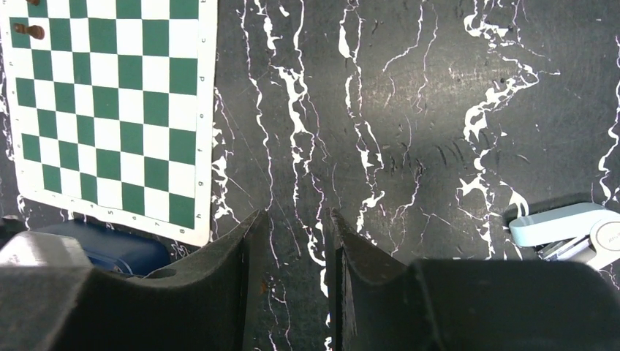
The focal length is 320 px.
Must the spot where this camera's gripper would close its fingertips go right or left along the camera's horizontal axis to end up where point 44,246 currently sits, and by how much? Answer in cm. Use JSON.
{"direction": "left", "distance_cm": 10.8}

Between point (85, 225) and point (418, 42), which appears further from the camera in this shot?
point (85, 225)

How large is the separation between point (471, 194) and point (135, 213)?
0.37m

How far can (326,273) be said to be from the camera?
0.32m

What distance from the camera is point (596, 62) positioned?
0.710 ft

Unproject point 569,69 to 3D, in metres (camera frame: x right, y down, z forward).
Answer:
(0.183, -0.077, 0.222)

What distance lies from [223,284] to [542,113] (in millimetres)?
258

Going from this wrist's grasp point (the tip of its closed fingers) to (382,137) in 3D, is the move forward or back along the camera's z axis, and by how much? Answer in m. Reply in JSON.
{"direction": "forward", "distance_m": 0.125}

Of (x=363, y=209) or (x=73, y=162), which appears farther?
(x=73, y=162)

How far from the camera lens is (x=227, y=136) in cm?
32.5

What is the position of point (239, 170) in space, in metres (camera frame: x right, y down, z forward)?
(-0.073, -0.008, 0.328)

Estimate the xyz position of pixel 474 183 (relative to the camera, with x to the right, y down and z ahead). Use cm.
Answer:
(13.3, 0.4, 25.5)

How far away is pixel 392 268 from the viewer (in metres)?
0.08

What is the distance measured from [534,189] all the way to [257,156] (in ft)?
0.79

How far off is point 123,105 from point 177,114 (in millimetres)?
77

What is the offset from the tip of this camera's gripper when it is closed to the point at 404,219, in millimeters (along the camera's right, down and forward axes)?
(91, 18, 130)

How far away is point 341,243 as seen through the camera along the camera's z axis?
9.8 cm

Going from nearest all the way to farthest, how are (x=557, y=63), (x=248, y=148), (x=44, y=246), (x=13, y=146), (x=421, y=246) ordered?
(x=44, y=246) < (x=557, y=63) < (x=421, y=246) < (x=248, y=148) < (x=13, y=146)

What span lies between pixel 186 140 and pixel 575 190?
353mm

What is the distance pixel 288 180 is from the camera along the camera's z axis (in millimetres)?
311

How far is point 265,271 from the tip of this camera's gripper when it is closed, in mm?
211

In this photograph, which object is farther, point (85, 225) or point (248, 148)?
point (85, 225)

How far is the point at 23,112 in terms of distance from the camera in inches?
16.78

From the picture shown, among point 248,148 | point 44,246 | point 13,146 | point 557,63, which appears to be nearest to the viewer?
point 44,246

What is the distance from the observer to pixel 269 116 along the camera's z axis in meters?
0.31

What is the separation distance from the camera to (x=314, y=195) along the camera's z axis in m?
0.30

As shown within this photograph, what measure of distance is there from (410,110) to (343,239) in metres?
0.19
